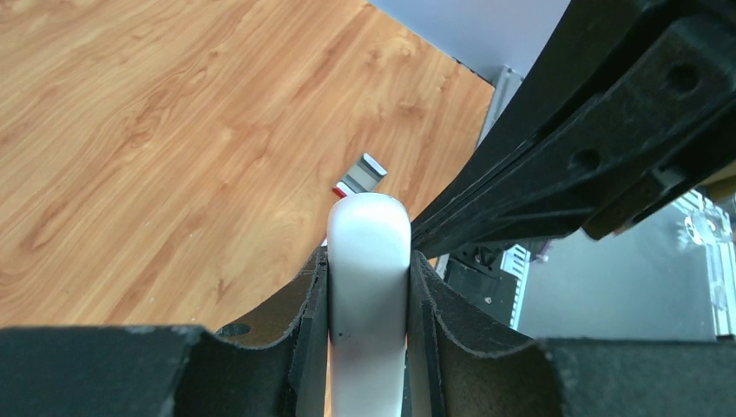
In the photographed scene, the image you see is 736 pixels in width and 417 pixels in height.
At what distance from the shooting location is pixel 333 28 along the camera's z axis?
1.841ft

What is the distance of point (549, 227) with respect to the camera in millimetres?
166

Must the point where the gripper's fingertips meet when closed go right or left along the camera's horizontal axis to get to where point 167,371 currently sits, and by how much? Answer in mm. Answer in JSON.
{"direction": "left", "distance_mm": 16}

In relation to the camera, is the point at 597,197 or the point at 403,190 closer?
the point at 597,197

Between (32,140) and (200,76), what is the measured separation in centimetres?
17.7

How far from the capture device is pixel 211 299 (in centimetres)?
36.0

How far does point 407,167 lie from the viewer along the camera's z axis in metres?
0.51

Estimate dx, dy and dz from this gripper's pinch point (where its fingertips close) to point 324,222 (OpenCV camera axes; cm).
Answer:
(-5.7, -0.5, 28.5)

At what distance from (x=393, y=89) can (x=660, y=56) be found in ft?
1.59

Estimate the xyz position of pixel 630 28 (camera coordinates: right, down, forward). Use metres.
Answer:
(0.069, -0.050, 0.101)

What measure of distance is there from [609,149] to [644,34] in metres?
0.03

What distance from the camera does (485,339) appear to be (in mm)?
68

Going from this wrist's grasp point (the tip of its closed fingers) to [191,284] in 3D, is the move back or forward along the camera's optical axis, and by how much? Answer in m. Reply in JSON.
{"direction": "forward", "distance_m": 0.208}

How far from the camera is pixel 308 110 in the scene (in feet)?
1.59

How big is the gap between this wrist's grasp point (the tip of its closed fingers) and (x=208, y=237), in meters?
0.28

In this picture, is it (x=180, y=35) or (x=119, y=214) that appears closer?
(x=119, y=214)

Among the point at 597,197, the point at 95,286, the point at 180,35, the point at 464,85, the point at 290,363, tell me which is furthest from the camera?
the point at 464,85

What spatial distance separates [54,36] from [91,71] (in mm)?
54

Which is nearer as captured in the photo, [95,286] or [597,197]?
[597,197]

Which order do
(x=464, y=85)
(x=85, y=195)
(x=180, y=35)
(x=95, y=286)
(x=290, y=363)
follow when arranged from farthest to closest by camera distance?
(x=464, y=85) > (x=180, y=35) > (x=85, y=195) > (x=95, y=286) > (x=290, y=363)

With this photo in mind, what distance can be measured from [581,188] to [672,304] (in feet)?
2.11

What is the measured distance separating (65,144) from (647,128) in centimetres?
46.0

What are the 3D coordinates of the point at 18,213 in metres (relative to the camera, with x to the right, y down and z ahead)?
(-0.314, 0.001, 0.327)

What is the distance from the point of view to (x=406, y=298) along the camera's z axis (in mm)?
128

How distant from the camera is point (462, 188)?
147mm

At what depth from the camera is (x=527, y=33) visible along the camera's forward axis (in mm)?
629

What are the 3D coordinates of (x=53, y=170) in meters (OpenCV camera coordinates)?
(-0.303, -0.039, 0.349)
